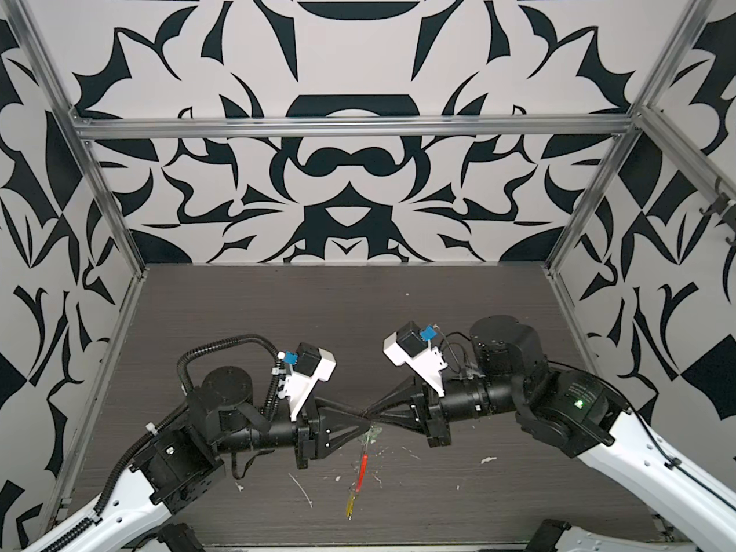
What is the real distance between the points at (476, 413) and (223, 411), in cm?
29.9
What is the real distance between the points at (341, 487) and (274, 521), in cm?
13.9
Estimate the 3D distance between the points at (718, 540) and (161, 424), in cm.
58.8
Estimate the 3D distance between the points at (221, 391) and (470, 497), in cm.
58.8
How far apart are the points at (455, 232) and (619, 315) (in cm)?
43.7
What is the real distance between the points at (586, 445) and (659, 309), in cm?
59.8
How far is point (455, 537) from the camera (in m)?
0.798
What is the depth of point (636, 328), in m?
0.954
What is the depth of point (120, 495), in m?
0.472
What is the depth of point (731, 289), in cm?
73.8
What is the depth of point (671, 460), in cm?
43.2
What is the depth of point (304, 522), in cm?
81.5
